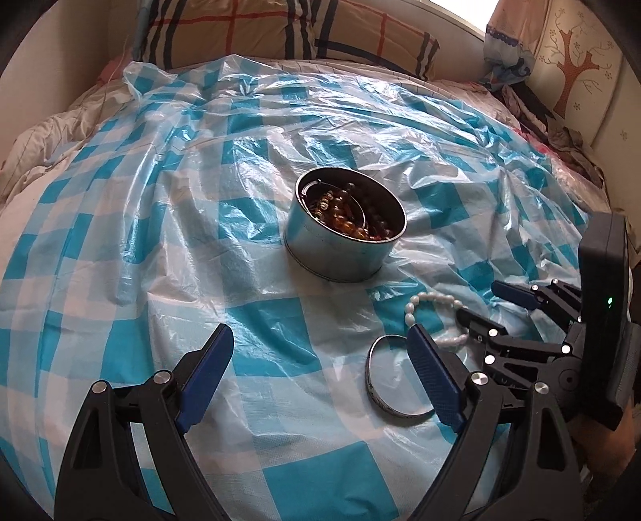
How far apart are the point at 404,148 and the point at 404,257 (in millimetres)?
196

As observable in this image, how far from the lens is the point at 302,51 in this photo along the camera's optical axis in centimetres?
63.8

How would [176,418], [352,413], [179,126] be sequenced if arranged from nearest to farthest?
[176,418]
[352,413]
[179,126]

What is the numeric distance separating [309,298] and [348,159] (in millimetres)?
205

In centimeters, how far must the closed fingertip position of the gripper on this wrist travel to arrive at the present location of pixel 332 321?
4.7

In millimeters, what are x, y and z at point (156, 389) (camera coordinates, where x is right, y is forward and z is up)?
(-54, 61, -43)

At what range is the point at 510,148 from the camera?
480 mm

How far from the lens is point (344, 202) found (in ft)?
0.767

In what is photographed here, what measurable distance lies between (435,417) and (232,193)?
25.7 cm

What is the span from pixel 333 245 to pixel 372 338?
7.4cm

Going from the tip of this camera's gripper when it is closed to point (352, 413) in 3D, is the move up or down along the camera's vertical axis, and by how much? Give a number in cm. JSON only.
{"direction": "down", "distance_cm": 5.9}

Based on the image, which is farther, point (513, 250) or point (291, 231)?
point (513, 250)

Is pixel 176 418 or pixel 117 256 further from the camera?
pixel 117 256

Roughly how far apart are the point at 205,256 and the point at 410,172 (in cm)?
25.9

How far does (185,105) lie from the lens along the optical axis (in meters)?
0.395

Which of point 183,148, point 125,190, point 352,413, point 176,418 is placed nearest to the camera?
point 176,418

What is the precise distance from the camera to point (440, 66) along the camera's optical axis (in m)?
0.803

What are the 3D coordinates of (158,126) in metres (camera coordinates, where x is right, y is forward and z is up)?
(-0.257, 0.290, 0.216)

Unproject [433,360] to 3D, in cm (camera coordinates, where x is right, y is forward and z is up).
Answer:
(4.6, 8.5, -3.9)

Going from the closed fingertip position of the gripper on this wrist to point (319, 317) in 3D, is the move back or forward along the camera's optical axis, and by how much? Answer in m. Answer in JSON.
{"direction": "forward", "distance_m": 0.044}

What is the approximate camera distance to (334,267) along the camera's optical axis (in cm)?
19.3

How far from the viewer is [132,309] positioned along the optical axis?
0.153 m

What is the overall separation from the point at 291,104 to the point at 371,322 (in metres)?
0.431

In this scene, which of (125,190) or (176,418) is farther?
(125,190)

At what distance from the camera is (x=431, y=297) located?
19.8 centimetres

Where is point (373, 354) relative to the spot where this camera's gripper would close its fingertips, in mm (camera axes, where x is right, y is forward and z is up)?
(40, 35, -32)

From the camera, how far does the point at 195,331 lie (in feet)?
0.455
